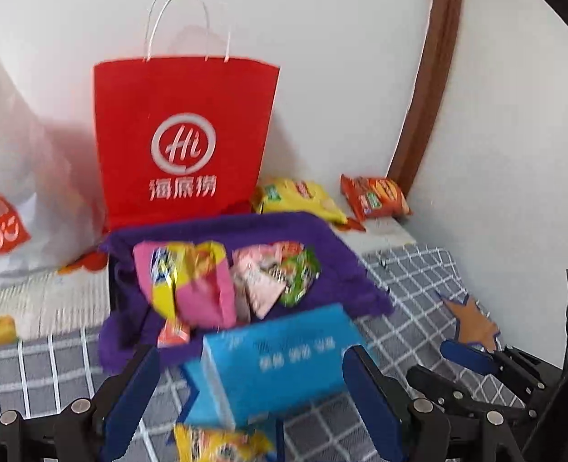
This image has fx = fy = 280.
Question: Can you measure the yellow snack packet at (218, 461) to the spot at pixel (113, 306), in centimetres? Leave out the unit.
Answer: 19.2

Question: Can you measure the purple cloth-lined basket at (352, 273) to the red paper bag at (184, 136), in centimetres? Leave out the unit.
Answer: 29.4

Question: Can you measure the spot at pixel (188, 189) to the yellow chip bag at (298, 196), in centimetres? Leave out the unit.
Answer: 21.4

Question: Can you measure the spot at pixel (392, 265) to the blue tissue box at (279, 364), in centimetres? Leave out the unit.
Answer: 33.2

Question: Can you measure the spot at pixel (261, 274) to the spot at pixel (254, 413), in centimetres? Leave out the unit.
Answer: 18.6

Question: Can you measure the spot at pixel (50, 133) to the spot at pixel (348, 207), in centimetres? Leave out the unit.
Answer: 61.5

